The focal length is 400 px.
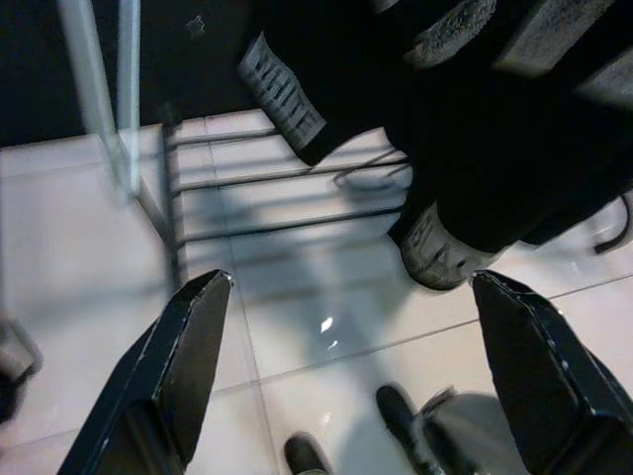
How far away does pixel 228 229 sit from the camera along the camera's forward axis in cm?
87.6

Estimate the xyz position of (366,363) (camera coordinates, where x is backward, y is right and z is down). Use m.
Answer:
(-0.828, 0.095, 0.263)

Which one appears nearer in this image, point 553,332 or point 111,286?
point 553,332

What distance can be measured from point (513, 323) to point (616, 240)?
1101 mm

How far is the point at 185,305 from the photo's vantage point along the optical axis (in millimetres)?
86

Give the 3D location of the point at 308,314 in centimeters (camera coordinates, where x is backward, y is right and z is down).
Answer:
(-84.7, -2.6, 16.5)

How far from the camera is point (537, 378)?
0.257ft

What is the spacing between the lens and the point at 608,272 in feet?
3.165

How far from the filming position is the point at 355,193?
0.952 meters

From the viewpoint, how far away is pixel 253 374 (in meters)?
0.792

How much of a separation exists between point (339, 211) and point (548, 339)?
858mm

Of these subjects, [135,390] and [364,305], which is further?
[364,305]

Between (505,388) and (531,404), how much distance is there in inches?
0.45

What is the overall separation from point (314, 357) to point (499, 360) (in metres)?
0.758

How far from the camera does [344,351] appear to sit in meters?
0.830

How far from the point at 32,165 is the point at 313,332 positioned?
719 mm

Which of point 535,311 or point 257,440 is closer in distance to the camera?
point 535,311

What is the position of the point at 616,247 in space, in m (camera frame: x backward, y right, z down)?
(-0.968, 0.715, 0.030)

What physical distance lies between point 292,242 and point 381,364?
0.318m

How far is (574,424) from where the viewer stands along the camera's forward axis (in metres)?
0.067

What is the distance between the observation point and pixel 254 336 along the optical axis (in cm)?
81.8
